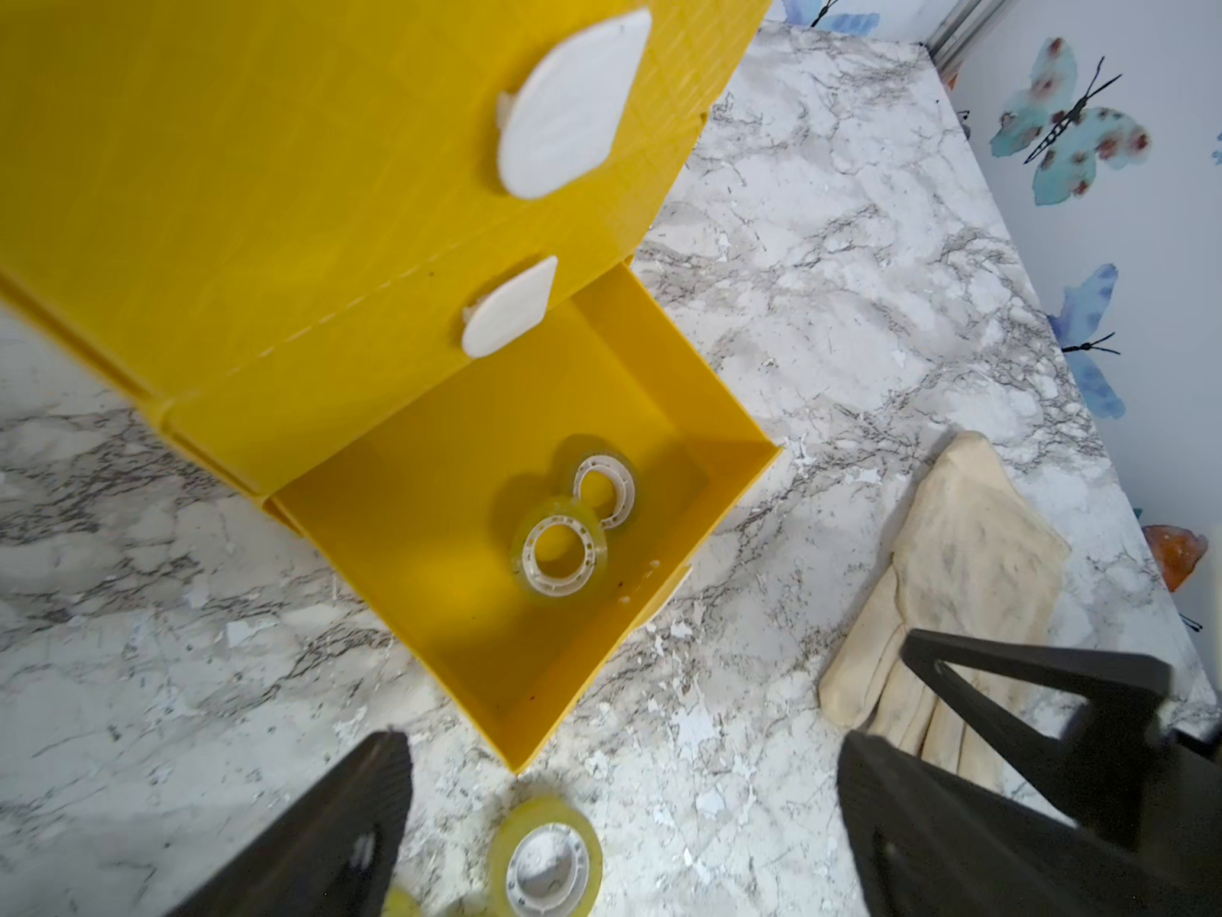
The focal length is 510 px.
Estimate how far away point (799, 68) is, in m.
0.46
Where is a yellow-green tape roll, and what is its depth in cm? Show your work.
Location: (547, 848)
Edges: (489, 857), (602, 857)
Size in pixels = 602 - 489 = 113 px
Physical size: about 4.9 cm
Depth = focal length * physical size / size in pixels = 510 * 4.9 / 113 = 22.1 cm
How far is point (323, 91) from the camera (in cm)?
7.1
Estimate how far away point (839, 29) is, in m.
0.52
